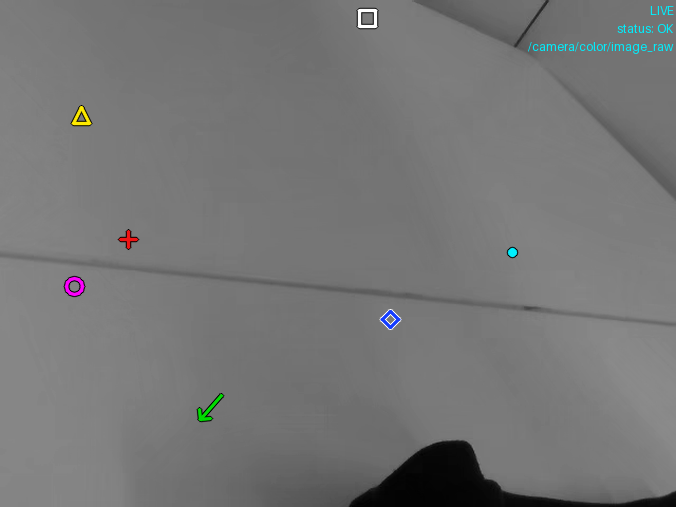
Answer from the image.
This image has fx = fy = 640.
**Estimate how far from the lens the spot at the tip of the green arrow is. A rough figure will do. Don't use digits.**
twenty-five centimetres

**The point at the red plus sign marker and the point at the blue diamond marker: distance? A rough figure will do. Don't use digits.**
fourteen centimetres

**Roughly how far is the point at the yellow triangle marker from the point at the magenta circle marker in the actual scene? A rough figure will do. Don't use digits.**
thirteen centimetres

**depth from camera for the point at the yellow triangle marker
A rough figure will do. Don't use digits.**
thirty-five centimetres

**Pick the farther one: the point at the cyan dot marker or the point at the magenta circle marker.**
the point at the cyan dot marker

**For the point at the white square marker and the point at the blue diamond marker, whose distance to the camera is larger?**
the point at the white square marker

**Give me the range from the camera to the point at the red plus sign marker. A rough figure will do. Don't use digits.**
thirty centimetres

